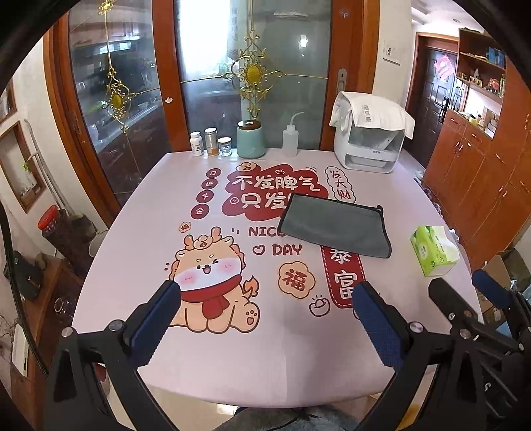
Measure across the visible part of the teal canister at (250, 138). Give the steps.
Actual size ≈ 10.1 cm
Edge pixels: (236, 140), (263, 138)
Apparent size = √((263 - 236)² + (140 - 138)²) = 27 px
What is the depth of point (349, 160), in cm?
72.1
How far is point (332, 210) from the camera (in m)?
0.562
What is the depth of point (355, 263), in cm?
44.8
